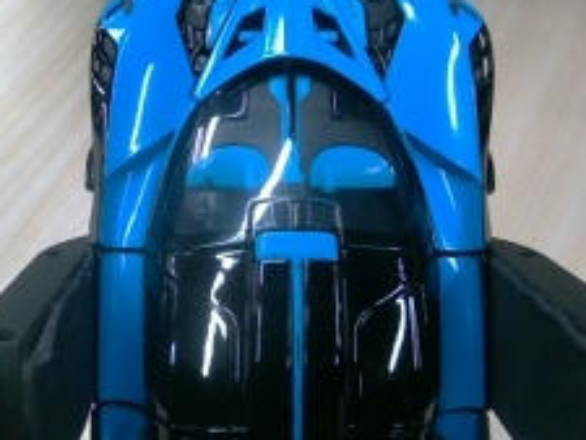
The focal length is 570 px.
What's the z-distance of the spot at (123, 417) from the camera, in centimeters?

Roughly 7.6 centimeters.

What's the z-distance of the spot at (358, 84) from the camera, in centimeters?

Roughly 8.5 centimeters.

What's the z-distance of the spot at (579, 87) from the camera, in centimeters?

Roughly 21.7 centimeters.

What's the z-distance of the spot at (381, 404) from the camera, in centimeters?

Roughly 7.6 centimeters.

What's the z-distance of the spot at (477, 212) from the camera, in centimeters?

Roughly 8.6 centimeters.

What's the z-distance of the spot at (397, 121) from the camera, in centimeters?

Roughly 8.5 centimeters.

